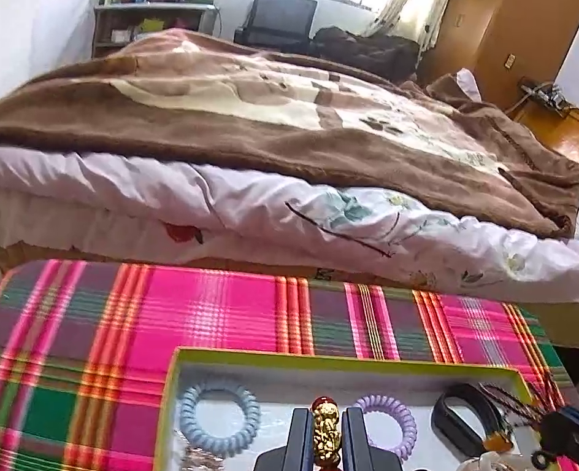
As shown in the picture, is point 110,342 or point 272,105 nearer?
point 110,342

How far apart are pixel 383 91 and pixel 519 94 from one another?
908 millimetres

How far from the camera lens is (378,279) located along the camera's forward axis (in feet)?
2.06

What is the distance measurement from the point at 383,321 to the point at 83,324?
0.26 m

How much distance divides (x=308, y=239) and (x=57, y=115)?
21.09 inches

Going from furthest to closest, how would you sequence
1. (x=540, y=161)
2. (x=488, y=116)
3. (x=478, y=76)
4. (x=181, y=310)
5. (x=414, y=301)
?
(x=478, y=76)
(x=488, y=116)
(x=540, y=161)
(x=414, y=301)
(x=181, y=310)

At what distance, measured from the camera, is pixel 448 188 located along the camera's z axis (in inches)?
32.75

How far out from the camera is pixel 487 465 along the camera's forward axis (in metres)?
0.18

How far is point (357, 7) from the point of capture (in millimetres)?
2338

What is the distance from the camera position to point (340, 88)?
143.6 cm

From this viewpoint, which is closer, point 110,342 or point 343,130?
point 110,342

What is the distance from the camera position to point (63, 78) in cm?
70.3

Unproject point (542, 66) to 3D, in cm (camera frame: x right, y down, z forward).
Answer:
(141.5, -110.8, 171.4)

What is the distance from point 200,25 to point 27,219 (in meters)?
2.01

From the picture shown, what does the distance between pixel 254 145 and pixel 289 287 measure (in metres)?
0.43

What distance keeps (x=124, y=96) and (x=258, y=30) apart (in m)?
1.96

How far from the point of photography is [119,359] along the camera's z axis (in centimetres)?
24.3

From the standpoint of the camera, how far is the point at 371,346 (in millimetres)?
302

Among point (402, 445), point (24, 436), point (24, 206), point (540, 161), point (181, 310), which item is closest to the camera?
point (24, 436)

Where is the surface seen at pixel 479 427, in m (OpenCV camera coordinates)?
(0.153, 0.149, 0.245)

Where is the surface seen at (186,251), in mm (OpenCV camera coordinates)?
(-168, 21, 604)

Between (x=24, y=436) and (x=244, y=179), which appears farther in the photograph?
(x=244, y=179)

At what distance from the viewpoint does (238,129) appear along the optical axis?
0.76 metres
